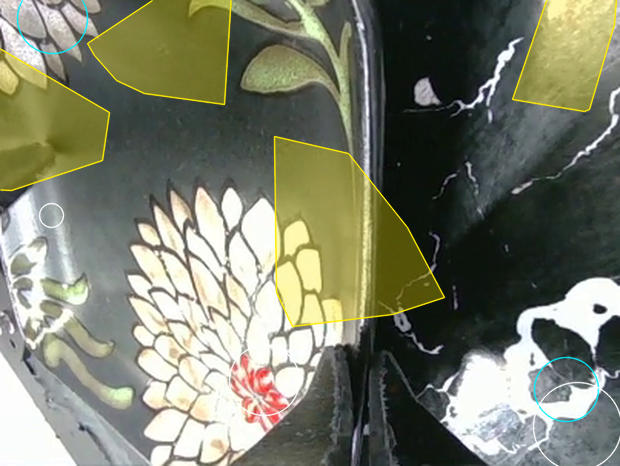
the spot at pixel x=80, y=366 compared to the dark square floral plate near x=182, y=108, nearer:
dark square floral plate near x=182, y=108
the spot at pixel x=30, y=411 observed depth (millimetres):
418
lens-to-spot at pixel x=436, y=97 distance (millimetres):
126
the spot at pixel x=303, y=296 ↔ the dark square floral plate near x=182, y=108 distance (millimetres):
60
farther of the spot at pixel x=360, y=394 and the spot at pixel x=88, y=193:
spot at pixel x=88, y=193
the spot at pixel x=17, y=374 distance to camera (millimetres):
399
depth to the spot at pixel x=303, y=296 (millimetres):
161
